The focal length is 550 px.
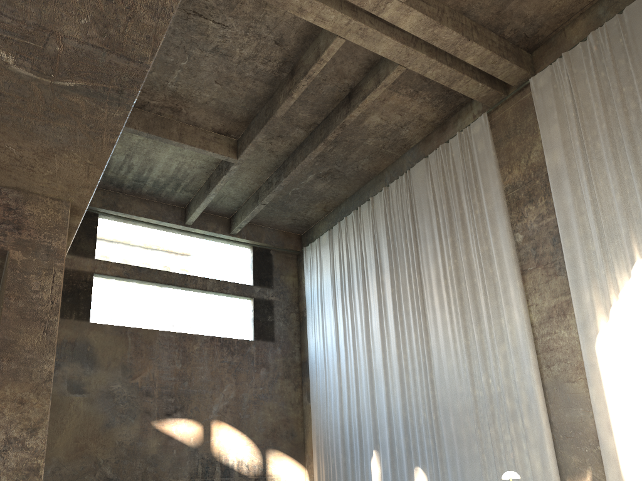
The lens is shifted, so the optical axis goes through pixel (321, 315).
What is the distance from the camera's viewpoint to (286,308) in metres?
17.6

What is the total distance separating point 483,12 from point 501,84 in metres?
1.77

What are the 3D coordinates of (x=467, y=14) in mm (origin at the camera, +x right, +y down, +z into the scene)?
(2692, -5527, 10133)

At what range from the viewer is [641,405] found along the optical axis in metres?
8.30

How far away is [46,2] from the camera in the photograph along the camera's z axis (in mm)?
3126

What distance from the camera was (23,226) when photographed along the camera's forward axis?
489 cm

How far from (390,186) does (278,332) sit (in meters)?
5.80

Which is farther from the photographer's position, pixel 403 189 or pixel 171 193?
pixel 171 193

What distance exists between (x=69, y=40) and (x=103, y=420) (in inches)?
467

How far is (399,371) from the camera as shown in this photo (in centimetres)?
1304

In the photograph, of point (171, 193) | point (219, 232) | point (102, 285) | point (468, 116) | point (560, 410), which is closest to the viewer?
point (560, 410)

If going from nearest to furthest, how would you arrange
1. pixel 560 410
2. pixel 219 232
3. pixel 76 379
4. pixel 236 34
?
pixel 560 410 < pixel 236 34 < pixel 76 379 < pixel 219 232

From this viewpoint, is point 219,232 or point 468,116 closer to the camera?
point 468,116

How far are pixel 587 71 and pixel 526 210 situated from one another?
2569 millimetres

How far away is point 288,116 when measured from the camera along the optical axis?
12.6 m

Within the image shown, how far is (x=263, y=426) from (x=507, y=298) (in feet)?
27.3

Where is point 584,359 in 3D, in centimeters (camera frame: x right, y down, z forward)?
(437, 75, 916)

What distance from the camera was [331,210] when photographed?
16915mm

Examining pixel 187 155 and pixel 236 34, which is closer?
pixel 236 34

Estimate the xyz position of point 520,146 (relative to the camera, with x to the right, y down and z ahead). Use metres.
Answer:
(4.00, -3.38, 11.07)

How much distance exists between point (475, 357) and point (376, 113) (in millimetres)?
5998

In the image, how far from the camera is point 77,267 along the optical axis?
1445cm

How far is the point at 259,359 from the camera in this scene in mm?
16576
